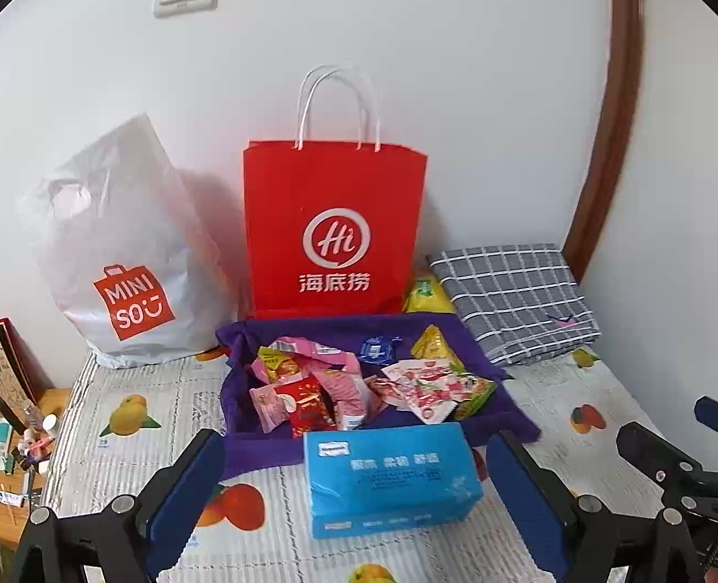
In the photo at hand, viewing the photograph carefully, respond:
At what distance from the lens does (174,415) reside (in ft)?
1.117

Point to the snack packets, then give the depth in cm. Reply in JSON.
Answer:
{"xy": [358, 384], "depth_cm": 33.7}

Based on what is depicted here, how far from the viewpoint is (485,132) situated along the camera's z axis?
50.8cm

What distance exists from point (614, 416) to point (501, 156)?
482 mm

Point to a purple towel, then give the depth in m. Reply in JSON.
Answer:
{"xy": [247, 397], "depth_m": 0.349}

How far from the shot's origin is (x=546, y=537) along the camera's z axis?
58 mm

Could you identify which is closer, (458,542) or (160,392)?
(458,542)

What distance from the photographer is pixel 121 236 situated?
29.4cm

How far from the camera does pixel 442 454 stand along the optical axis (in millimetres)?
274

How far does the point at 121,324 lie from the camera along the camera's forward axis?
35.2 centimetres

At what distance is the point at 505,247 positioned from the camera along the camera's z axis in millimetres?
614

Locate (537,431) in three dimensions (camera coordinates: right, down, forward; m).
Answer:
(0.229, 0.170, 0.357)

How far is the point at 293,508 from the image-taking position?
0.267m

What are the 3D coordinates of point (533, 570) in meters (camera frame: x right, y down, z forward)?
(0.174, 0.261, 0.209)

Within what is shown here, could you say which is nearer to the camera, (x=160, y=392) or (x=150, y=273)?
(x=150, y=273)

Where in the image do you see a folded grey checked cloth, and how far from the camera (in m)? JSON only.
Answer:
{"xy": [515, 293], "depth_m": 0.576}

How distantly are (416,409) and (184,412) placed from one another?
0.897 ft

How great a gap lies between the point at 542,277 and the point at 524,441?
1.238 ft

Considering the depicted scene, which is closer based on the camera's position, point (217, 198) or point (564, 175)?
point (217, 198)

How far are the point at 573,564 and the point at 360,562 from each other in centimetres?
26.2

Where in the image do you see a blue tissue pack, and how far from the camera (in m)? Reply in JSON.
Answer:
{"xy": [394, 477], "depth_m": 0.250}

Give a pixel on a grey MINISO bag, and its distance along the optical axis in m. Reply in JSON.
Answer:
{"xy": [125, 255], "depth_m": 0.310}

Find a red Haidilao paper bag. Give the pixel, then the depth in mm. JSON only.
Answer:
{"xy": [334, 222], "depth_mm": 414}
